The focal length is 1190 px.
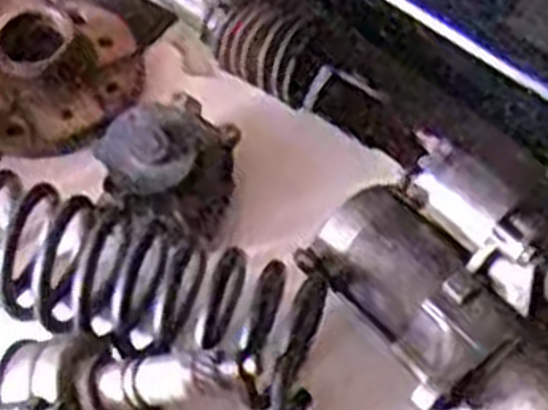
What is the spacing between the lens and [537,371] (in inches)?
27.11

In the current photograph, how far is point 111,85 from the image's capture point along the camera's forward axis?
0.865 metres

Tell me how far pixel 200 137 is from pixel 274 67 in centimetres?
10.3

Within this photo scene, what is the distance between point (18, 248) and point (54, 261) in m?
0.025

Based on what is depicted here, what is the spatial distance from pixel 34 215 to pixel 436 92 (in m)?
0.286

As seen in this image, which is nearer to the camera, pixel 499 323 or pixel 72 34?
pixel 499 323

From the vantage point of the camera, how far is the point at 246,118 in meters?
0.846

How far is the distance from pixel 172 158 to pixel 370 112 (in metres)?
0.152

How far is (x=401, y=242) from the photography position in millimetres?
728

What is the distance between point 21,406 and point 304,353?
6.88 inches

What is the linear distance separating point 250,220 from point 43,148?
0.158 meters

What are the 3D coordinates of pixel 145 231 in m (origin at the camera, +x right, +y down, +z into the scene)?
(-0.083, 0.017, 0.766)

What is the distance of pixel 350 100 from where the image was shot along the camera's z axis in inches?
32.82

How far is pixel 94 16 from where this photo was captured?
89.2 cm

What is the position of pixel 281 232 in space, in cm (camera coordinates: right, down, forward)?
(0.5, 1.9, 82.6)

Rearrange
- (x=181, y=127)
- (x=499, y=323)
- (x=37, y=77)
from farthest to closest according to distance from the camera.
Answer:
(x=37, y=77) → (x=181, y=127) → (x=499, y=323)

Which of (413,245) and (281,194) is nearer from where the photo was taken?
(413,245)

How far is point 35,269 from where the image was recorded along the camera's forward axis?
757mm

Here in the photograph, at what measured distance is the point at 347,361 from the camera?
74.1cm

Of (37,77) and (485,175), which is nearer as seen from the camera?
(485,175)

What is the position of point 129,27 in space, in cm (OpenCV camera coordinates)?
(-10.9, -13.4, 88.8)

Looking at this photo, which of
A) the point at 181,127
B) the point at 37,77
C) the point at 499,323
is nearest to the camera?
the point at 499,323

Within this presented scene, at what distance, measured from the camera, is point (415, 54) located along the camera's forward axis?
0.823 meters
